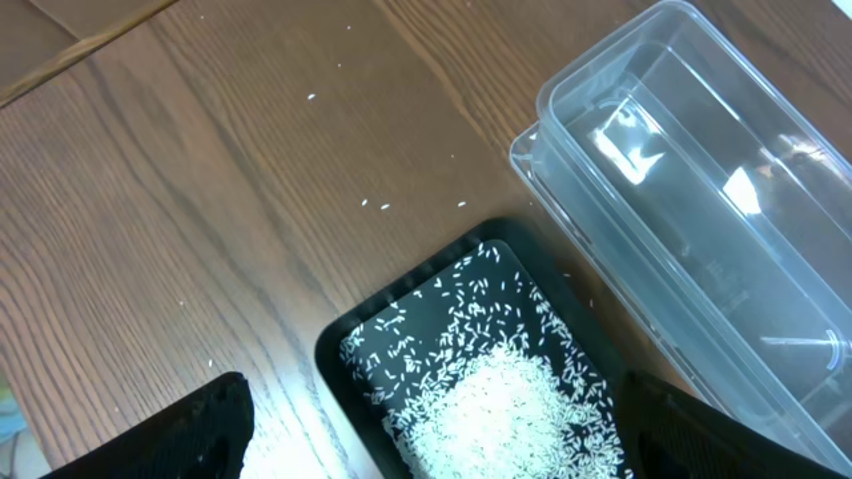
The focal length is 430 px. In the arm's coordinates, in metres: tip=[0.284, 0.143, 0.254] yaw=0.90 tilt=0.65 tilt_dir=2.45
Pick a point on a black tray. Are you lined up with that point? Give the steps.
Black tray: pixel (501, 228)
Going straight down, the gripper lands at: (422, 342)
Error right in the image ≈ 0.067 m
Error up in the image ≈ 0.096 m
Image right, in the arm's axes = (cos(yaw), sin(yaw)) = (cos(0.90), sin(0.90)) = (0.622, 0.783)
Image up, in the arm's axes = (-sin(yaw), cos(yaw)) = (-0.783, 0.622)
Move = error right × image right + error up × image up = 0.067 × (0.622, 0.783) + 0.096 × (-0.783, 0.622) = (-0.033, 0.112) m
Target = tip + move = (0.284, 0.143) + (-0.033, 0.112) = (0.251, 0.255) m
Distance to move = √((-0.033)² + 0.112²) = 0.117 m
Lined up (within 0.02 m)? 0.117 ≥ 0.02, so no
